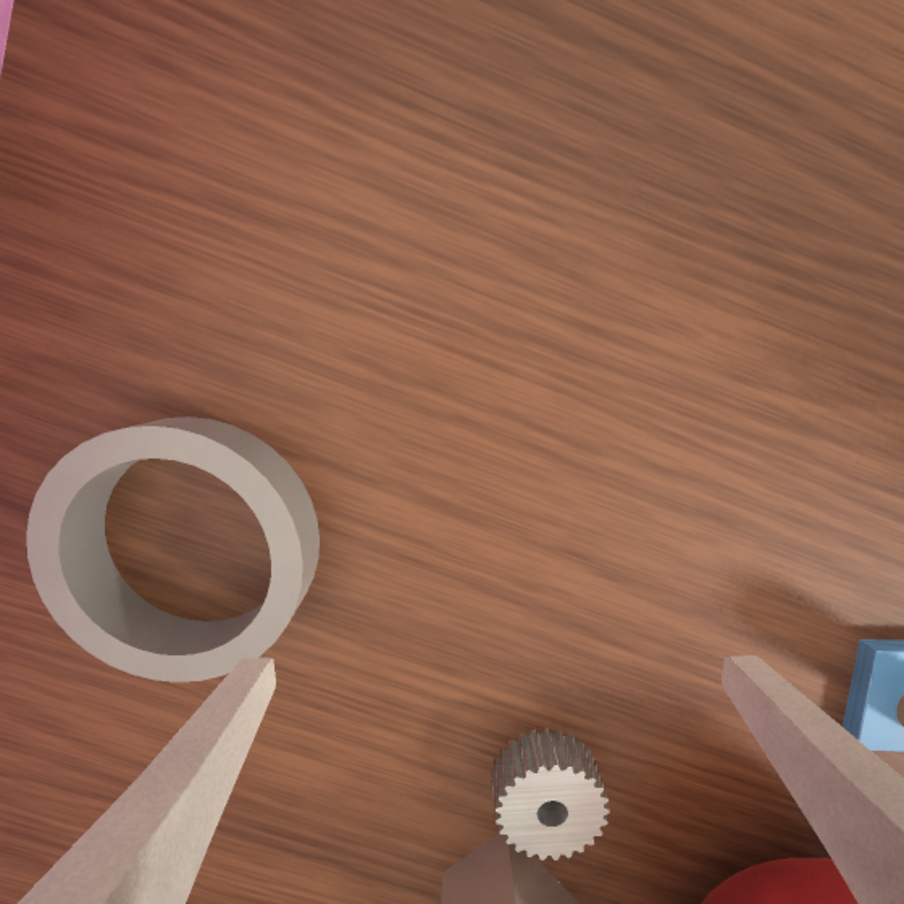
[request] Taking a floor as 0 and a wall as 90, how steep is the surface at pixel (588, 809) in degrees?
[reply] Around 0°.
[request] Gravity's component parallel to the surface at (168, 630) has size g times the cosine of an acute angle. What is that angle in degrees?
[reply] Around 0°.
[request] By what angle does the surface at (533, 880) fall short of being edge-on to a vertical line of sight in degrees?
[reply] Around 0°.
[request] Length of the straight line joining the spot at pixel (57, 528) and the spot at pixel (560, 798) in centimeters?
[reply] Around 22.1 centimetres.
